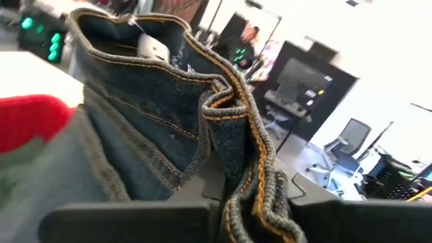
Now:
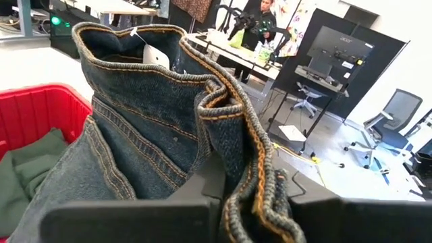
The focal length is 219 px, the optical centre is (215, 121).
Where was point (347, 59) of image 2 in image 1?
[310, 88]
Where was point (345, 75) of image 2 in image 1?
[308, 103]
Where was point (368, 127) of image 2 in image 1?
[328, 150]
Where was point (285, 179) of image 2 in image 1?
on the gripper
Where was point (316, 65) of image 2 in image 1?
[284, 91]
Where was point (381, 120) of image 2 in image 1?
[338, 144]
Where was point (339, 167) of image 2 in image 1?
hidden
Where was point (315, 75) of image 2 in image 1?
[283, 100]
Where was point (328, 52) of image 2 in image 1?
[294, 82]
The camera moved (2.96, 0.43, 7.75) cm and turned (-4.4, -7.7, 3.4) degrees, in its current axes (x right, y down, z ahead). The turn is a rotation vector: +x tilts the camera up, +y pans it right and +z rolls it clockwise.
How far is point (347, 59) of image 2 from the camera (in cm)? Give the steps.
In image 1: (310, 88)
Lens distortion: small
With the camera's turn undone = (310, 88) rotated by (4.4, 7.7, -3.4) degrees = (346, 60)
Parallax in x = 346 - 347 = -1 px, too small to triangulate
Depth by eye ≈ 228.3 cm
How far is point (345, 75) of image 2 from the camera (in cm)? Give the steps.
In image 1: (308, 103)
Lens distortion: small
With the camera's turn undone = (308, 103) rotated by (4.4, 7.7, -3.4) degrees = (344, 77)
Parallax in y = 77 - 75 = 2 px, too small to triangulate
Depth by eye ≈ 237.1 cm
